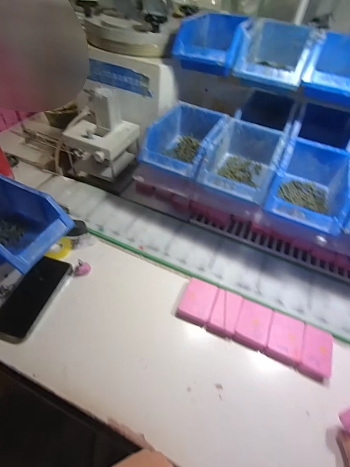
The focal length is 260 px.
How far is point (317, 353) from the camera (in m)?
0.406
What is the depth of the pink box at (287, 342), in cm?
42.6
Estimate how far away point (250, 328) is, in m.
0.436
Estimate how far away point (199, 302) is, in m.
0.460
